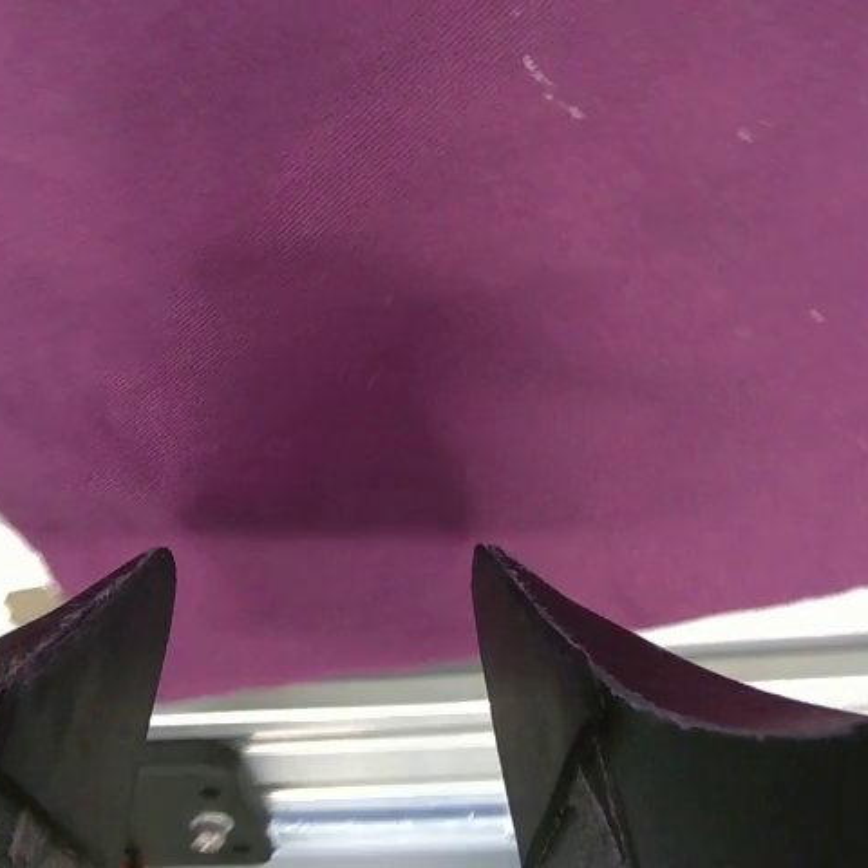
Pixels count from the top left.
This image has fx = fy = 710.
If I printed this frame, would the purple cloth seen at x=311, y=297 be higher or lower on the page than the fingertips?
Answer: higher
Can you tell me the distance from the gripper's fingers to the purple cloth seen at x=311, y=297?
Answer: 2 in
